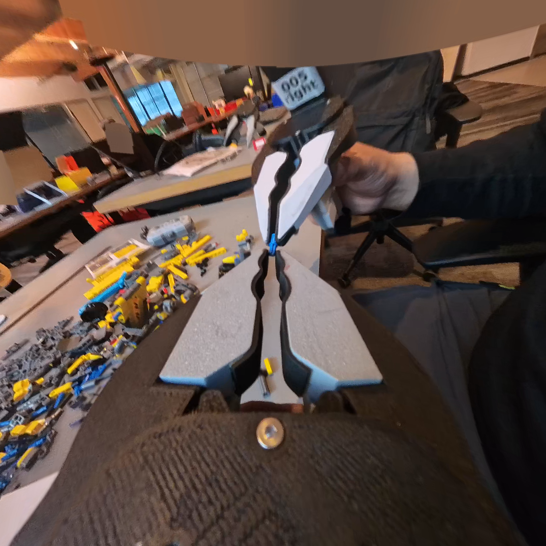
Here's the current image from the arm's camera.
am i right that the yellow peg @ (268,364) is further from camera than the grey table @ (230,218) No.
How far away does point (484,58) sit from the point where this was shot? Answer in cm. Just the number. 378.8
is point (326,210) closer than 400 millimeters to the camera Yes.
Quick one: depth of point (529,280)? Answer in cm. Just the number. 21.9
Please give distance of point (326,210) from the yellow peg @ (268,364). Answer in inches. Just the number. 5.8
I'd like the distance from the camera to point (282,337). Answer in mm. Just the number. 77
